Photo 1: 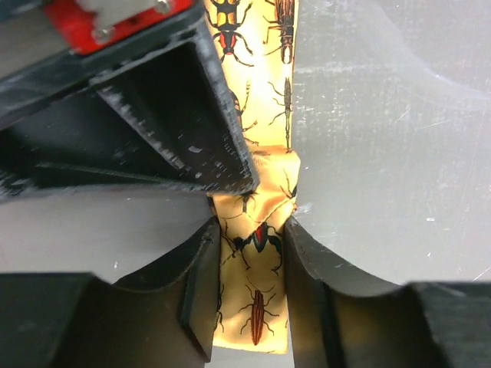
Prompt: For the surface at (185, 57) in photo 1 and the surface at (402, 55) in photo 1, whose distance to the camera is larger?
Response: The surface at (402, 55) in photo 1.

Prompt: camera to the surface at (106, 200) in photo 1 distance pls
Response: About 14.7 centimetres.

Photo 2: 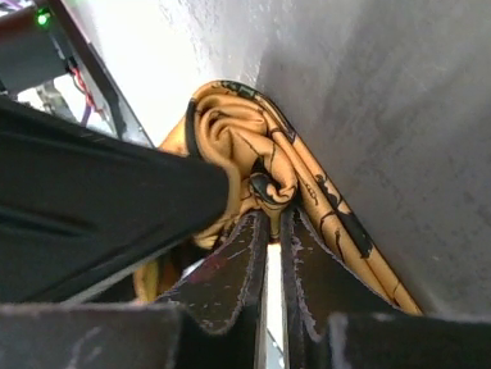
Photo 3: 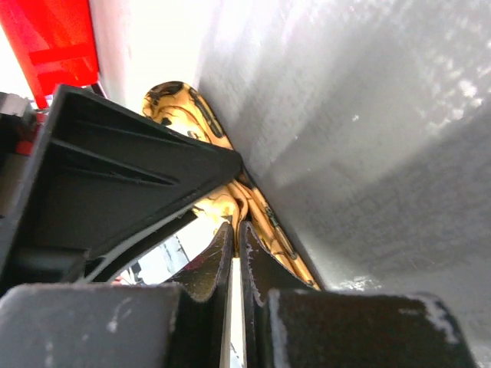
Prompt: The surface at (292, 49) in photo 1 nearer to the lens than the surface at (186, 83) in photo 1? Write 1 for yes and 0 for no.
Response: 0

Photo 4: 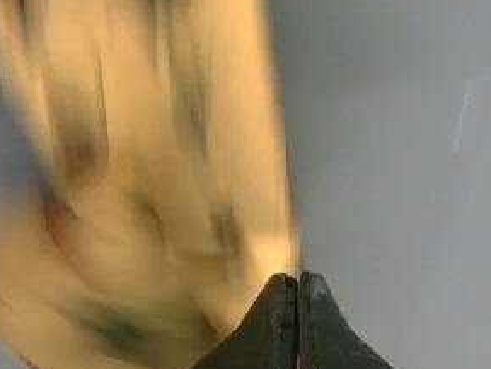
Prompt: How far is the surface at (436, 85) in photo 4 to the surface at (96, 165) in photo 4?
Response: About 7.4 centimetres.

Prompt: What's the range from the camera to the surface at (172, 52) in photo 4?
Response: About 12.8 centimetres.

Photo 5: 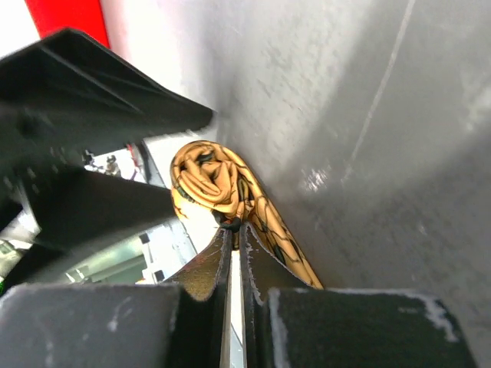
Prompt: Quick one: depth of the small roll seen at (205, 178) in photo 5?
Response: About 13.7 centimetres.

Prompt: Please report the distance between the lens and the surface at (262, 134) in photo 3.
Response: About 12.5 centimetres.

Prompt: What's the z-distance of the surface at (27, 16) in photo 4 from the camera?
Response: About 12.6 centimetres.

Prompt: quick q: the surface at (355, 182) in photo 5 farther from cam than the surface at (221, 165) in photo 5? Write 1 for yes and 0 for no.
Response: 0

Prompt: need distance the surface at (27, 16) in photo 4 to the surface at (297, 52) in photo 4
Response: About 5.1 centimetres.

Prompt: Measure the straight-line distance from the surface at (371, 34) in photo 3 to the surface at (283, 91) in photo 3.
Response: About 3.8 centimetres.

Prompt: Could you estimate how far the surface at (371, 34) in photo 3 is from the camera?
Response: About 7.2 centimetres.

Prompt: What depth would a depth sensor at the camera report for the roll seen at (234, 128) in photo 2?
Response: About 13.2 centimetres.

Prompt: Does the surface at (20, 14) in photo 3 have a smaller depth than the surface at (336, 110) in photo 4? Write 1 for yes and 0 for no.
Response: 0

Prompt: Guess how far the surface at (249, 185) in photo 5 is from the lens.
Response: About 13.8 centimetres.

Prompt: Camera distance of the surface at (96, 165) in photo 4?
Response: About 14.4 centimetres.

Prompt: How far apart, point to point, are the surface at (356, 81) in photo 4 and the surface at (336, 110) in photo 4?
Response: About 0.8 centimetres.

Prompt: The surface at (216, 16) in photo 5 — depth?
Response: About 12.5 centimetres.

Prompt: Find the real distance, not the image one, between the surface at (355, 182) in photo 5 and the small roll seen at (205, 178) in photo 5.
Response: About 7.1 centimetres.

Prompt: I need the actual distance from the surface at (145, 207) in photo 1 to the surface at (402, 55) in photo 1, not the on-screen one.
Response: About 13.8 centimetres.

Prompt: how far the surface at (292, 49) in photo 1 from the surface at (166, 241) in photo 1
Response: About 10.9 centimetres.

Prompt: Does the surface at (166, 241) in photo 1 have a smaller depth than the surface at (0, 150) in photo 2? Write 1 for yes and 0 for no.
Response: 0

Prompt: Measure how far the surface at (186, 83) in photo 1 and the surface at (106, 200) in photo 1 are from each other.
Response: About 9.5 centimetres.

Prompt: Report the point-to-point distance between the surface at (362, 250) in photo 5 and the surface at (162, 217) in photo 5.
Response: About 12.4 centimetres.

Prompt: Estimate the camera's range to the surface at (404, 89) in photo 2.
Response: About 8.0 centimetres.

